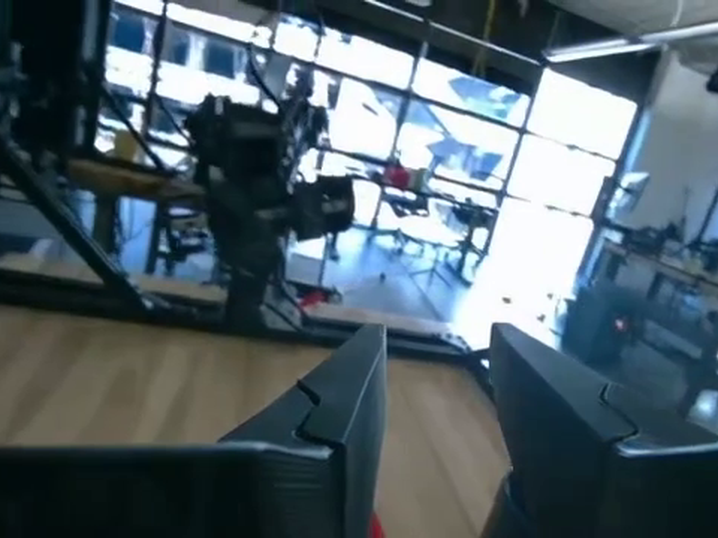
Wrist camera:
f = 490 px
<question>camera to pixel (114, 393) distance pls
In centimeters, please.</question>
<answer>about 52.5 centimeters</answer>
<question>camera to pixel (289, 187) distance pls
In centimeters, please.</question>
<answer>about 49.8 centimeters</answer>
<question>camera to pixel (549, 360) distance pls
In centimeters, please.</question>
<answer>about 8.3 centimeters</answer>
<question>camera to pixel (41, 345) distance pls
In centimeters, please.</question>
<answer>about 57.9 centimeters</answer>
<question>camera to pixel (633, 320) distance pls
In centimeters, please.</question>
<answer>about 327.4 centimeters</answer>
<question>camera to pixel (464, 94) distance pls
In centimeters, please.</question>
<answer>about 448.7 centimeters</answer>
